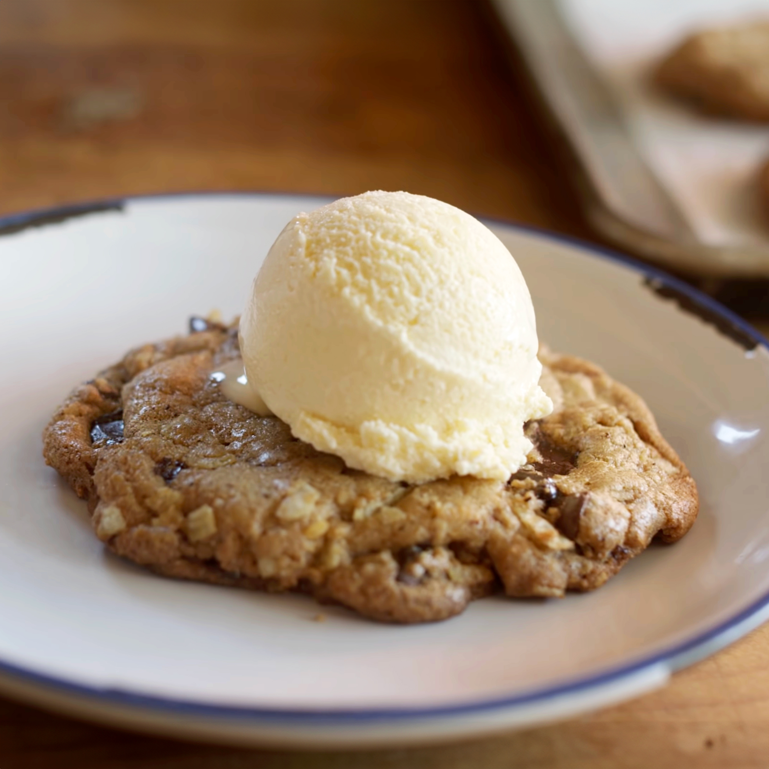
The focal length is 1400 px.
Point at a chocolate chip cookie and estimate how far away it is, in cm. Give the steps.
Pixel: (348, 518)
Edges: (48, 462), (694, 518)
Span in pixels = sqrt((694 - 48)^2 + (518 - 462)^2) = 648 px
Real span ≈ 11.5 cm
Distance = focal length * real span / span in pixels = 1400 * 11.5 / 648 = 24.8 cm
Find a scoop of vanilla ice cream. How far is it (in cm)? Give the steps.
Pixel: (397, 339)
Edges: (274, 244), (531, 445)
Span in pixels = sqrt((531 - 274)^2 + (445 - 244)^2) = 326 px
Real span ≈ 5.9 cm
Distance = focal length * real span / span in pixels = 1400 * 5.9 / 326 = 25.3 cm
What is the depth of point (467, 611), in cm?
24.2
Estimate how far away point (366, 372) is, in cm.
25.0
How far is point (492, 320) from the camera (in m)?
0.26
